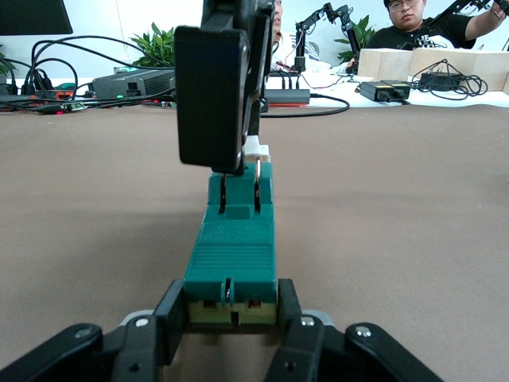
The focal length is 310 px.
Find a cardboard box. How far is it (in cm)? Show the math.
Pixel: (378, 64)
Edge pixels: (360, 63), (410, 65)
Apparent size = sqrt((410 - 360)^2 + (65 - 63)^2) = 50 px
Actual size: about 15.3 cm
Depth = focal length * actual size / apparent size = 310 * 15.3 / 50 = 94.9 cm
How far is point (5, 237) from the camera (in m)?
0.226
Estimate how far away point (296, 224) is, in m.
0.234
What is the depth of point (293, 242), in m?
0.214
